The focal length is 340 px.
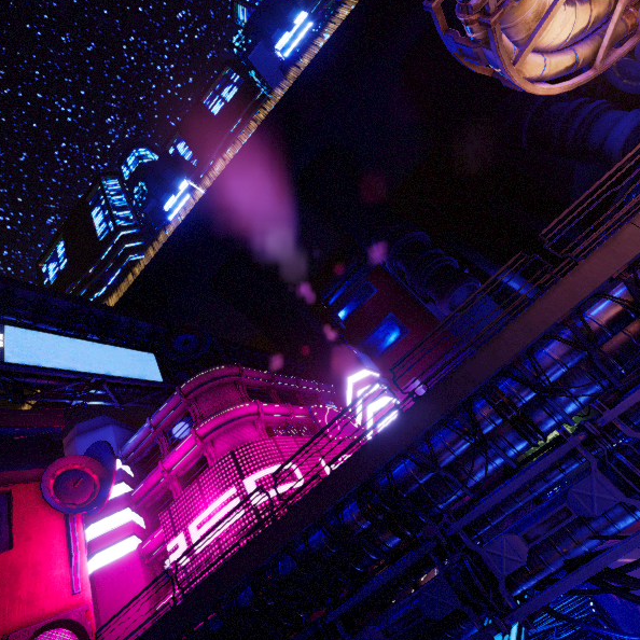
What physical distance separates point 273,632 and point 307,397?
106 ft

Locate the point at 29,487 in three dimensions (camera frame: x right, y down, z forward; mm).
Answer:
(-18651, 10735, 22284)

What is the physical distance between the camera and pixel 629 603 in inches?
1405

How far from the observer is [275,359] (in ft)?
184

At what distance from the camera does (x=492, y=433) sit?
10133mm

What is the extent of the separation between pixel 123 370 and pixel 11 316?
9507 mm

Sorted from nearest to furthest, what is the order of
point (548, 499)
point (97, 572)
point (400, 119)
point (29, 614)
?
point (548, 499)
point (29, 614)
point (97, 572)
point (400, 119)

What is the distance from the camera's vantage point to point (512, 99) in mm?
48399

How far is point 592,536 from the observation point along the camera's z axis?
878cm

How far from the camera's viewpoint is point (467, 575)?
9.85m

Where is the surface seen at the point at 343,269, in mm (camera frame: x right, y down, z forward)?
(4652, -10162, 69307)

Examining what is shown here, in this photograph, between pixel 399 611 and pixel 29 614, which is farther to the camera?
pixel 29 614

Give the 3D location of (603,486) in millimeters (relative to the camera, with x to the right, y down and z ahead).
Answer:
(6940, 4061, 8487)

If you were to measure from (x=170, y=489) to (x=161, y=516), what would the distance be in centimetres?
317

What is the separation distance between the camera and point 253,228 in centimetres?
6265

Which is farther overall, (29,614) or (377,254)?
(377,254)

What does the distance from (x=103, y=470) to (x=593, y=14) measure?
3410cm

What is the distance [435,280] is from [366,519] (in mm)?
38053

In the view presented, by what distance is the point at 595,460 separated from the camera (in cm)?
869

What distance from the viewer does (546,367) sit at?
9.00 m

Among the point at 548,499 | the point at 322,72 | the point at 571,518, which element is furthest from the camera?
the point at 322,72

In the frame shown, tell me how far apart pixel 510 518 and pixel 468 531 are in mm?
30351
